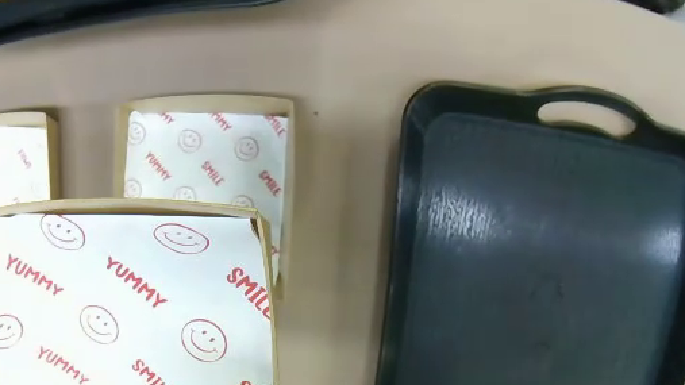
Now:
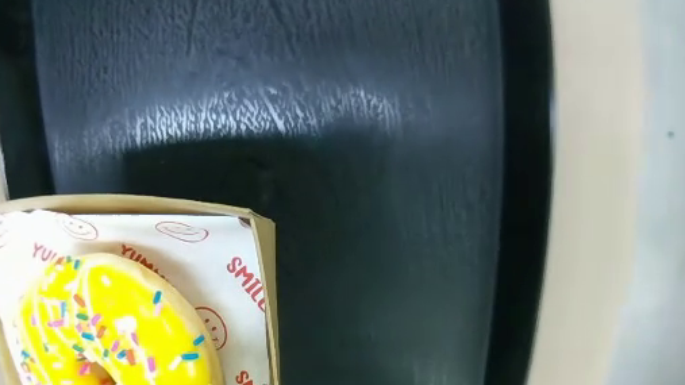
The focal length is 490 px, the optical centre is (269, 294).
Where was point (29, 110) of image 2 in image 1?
[402, 275]
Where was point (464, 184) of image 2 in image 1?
[640, 366]
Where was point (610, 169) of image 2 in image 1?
out of view
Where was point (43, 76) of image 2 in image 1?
[417, 252]
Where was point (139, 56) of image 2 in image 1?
[492, 259]
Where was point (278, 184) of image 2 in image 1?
[550, 357]
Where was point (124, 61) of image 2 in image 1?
[481, 260]
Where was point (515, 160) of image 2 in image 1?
[669, 355]
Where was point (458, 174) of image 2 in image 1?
[639, 360]
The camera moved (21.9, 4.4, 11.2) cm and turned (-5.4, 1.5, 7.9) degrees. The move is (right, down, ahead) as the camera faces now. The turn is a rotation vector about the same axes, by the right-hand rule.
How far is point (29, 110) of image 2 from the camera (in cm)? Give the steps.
In image 1: (402, 275)
Lens distortion: too large to triangulate
Estimated depth ≈ 23.9 cm
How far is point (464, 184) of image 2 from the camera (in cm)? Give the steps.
In image 1: (640, 366)
Lens distortion: too large to triangulate
Estimated depth ≈ 24.2 cm
